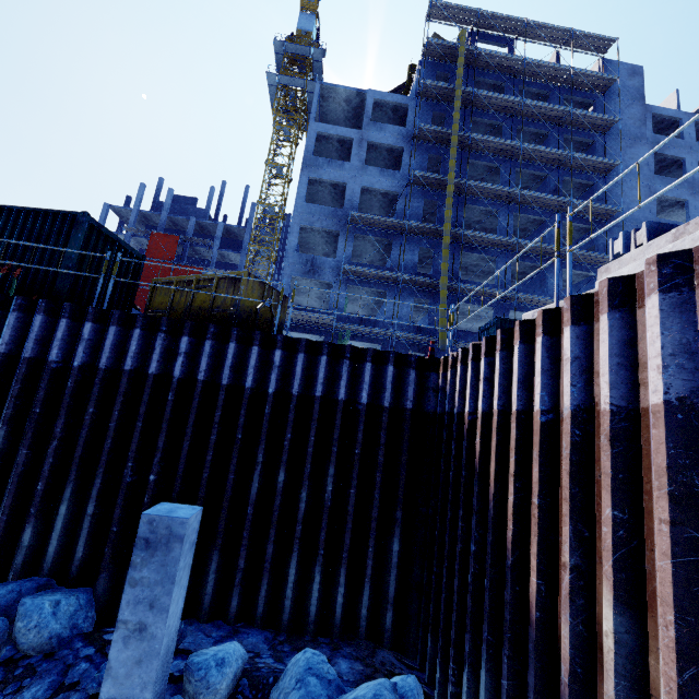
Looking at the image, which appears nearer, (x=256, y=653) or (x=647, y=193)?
(x=256, y=653)

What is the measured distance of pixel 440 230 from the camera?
81.8ft

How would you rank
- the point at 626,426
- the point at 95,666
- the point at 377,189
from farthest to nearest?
the point at 377,189 → the point at 95,666 → the point at 626,426

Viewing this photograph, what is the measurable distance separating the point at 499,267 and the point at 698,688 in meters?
26.9

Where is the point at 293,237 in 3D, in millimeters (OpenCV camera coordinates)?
(-4044, -8048, 25125)

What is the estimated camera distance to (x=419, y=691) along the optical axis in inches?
161

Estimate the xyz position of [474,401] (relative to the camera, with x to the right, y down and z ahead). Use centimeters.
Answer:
(215, 89, 602)

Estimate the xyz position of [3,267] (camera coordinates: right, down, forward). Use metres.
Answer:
(-8.57, -2.04, 8.66)

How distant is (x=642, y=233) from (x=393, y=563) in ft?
27.0

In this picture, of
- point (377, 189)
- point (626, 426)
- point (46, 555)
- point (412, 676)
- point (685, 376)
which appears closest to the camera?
point (685, 376)

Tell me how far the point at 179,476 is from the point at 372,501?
3928 millimetres

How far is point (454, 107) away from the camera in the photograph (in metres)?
25.7

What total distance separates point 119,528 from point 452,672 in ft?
20.8

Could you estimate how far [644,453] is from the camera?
2.88 m

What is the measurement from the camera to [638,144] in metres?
29.5

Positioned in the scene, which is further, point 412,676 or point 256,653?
point 256,653

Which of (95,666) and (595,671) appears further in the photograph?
(95,666)

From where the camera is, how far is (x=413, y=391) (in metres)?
7.73

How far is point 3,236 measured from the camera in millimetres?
8867

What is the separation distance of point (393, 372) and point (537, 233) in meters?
28.2

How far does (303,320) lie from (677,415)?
21.2m

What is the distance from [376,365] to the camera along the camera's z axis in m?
7.88

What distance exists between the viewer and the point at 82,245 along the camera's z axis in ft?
29.2
